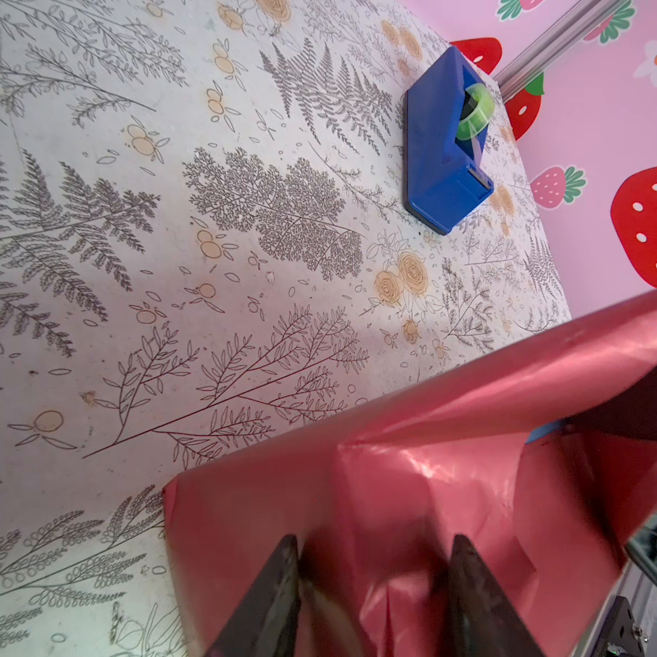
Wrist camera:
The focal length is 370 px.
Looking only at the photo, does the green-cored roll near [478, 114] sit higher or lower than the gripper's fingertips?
higher

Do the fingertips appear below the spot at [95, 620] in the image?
no

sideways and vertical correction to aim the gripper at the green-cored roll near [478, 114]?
right by 10.3 cm and up by 11.5 cm

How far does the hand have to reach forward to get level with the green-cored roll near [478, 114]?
~34.1 cm

